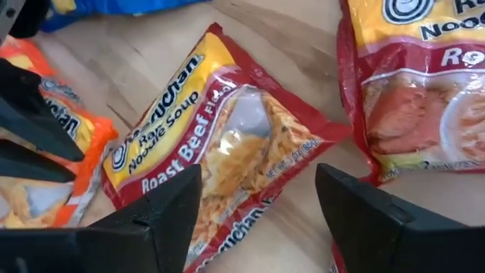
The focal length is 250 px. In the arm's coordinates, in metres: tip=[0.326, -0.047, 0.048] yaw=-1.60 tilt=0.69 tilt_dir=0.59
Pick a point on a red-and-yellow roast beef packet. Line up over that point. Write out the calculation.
Red-and-yellow roast beef packet: pixel (212, 144)
Where the gripper would land: (276, 178)
Gap right in the image: about -0.032 m
Gap up in the image: about 0.018 m
Image right, in the arm's axes = (cos(yaw), sin(yaw)) = (cos(-1.60), sin(-1.60)) = (-0.029, -1.000)
Image up, in the arm's axes = (-sin(yaw), cos(yaw)) = (1.000, -0.029)
Move = gap right * image right + gap up * image up = -0.032 * (-0.029, -1.000) + 0.018 * (1.000, -0.029) = (0.019, 0.031) m
New position = tip + move = (0.326, -0.047) + (0.019, 0.031) = (0.345, -0.016) m
Length of the move = sqrt(0.019^2 + 0.031^2) = 0.036 m
Lined up before the move (within 0.02 m)? 0.036 >= 0.02, so no
